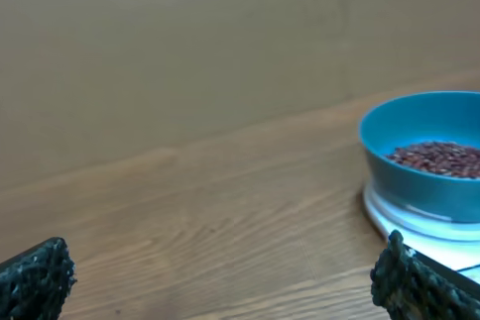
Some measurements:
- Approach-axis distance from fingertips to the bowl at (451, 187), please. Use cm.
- about 13.8 cm
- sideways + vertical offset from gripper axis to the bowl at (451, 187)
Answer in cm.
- 17.3 cm to the right and 6.9 cm down
